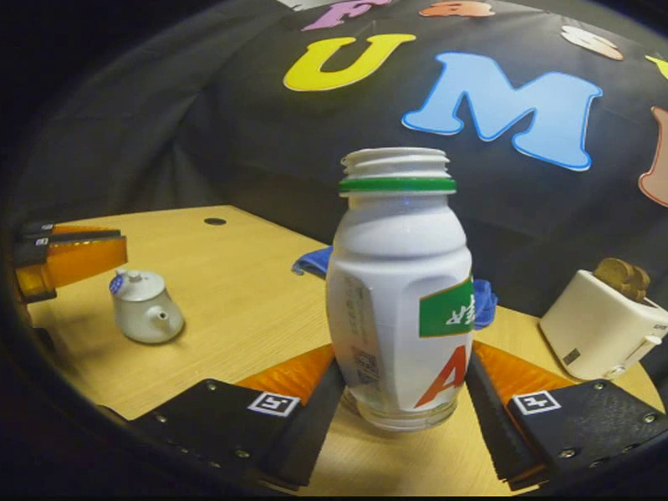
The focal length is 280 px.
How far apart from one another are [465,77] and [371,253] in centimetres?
52.9

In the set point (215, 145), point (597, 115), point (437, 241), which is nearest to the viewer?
point (437, 241)

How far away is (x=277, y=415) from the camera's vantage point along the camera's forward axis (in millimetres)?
68

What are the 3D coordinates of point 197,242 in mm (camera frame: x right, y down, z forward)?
(-270, -21, 492)

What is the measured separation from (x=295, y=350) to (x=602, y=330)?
358 mm

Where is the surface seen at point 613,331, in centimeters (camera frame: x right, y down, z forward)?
(30.8, 10.2, 17.4)

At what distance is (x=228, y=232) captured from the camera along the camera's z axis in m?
0.575

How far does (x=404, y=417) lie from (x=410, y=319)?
66mm

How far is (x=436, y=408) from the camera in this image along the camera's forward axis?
10.1cm

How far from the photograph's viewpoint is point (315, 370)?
0.109 metres

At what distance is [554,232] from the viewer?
1.191ft

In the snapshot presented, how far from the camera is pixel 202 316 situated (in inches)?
10.67

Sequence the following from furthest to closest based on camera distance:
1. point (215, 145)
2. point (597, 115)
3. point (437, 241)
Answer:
point (215, 145)
point (597, 115)
point (437, 241)

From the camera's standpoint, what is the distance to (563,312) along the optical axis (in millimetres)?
308

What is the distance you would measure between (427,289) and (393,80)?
0.567 meters

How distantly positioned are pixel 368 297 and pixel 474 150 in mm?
460

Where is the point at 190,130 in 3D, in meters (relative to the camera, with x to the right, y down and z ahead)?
(-0.494, -0.439, 0.724)

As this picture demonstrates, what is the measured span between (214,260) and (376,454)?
1.269 feet

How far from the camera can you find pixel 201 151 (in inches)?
29.14

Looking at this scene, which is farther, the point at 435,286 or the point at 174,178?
the point at 174,178

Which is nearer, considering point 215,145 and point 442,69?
point 442,69

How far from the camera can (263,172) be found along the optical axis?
2.293 ft

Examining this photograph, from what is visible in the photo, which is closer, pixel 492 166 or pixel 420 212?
pixel 420 212
